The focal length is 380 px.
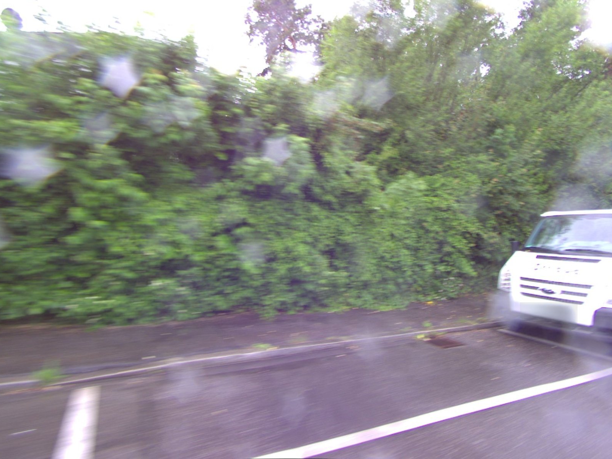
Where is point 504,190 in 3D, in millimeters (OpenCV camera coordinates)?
(4700, -880, 9126)

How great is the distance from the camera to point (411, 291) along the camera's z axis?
7.99 meters

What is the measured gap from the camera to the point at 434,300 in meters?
7.88

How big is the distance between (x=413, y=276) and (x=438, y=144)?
3695 millimetres

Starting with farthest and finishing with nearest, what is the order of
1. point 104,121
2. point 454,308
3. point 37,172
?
point 454,308 > point 104,121 > point 37,172

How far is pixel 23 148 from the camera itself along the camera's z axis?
4.71 metres

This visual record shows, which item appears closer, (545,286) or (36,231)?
(36,231)

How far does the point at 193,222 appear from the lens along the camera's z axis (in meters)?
5.64

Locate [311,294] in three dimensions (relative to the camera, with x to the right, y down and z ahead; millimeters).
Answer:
(105, 1133, 6833)

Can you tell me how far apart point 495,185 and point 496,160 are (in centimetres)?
107

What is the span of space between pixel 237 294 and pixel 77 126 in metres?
3.35

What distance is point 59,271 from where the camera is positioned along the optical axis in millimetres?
5070

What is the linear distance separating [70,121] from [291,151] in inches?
122

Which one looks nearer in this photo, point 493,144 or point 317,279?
point 317,279

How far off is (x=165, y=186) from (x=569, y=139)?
30.0ft

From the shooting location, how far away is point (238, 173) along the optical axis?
6.06 meters

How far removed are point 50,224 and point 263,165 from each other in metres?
3.05

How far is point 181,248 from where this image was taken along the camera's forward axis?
18.0ft

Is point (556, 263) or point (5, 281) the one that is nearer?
point (5, 281)

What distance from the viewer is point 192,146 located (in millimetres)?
5756

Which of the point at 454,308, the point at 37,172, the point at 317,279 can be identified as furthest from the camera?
the point at 454,308

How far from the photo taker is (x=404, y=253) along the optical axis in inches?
322

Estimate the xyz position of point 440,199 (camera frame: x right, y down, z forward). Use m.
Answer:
(2.95, -0.64, 8.38)
